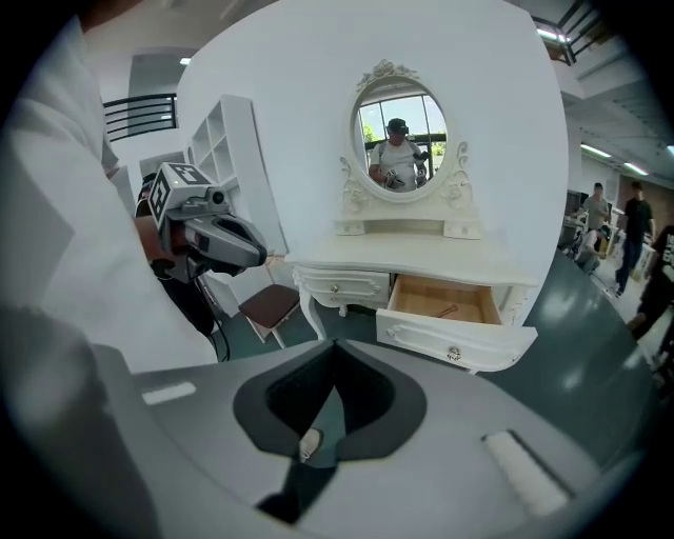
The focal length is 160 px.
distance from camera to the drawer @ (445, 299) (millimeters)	508
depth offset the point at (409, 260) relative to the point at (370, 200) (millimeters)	-308
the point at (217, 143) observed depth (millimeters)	871
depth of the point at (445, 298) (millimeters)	512
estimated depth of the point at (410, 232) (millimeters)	745
